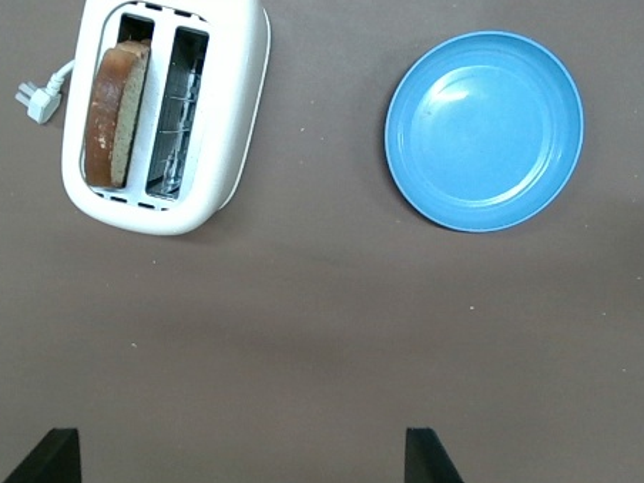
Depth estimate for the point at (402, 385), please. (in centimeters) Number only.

63.7

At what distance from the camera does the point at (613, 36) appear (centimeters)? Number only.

57.1

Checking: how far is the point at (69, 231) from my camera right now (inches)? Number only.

22.8

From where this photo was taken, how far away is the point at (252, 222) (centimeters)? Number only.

58.9

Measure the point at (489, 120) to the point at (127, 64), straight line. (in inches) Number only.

14.5

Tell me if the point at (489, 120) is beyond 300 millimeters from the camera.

yes

